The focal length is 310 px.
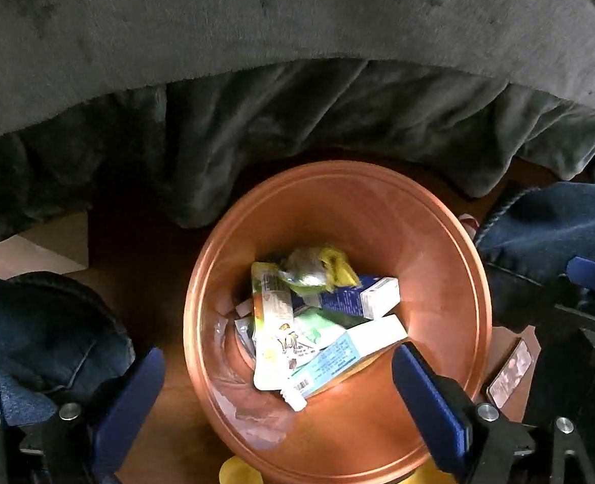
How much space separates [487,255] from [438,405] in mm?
337

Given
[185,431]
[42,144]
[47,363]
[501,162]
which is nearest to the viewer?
[42,144]

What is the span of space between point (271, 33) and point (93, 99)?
0.09 metres

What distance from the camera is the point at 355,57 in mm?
139

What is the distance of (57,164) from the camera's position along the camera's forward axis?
0.15 meters

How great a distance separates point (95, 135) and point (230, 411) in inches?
7.53

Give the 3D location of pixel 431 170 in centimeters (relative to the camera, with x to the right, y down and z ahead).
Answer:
(13.7, -7.4, 29.2)

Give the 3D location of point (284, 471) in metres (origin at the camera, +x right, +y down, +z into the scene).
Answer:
(-0.007, 0.151, 0.165)

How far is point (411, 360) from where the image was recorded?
0.330ft

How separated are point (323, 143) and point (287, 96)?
70mm

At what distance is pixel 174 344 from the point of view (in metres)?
0.42

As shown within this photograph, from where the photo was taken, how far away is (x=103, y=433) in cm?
5.9

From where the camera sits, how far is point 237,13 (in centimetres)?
9.7

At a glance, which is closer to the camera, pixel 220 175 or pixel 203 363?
pixel 203 363

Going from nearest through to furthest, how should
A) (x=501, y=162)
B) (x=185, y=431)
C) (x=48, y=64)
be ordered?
(x=48, y=64) → (x=501, y=162) → (x=185, y=431)

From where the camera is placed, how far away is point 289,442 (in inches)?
8.29

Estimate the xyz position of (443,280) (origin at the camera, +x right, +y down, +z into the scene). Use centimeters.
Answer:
(13.6, 3.4, 26.7)

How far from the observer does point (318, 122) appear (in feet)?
0.69

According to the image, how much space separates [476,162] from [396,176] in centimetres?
9.1

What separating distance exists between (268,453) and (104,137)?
22.7 cm

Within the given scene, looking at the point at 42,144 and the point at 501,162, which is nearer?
the point at 42,144

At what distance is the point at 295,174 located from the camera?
0.21 meters

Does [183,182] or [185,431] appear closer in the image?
[183,182]
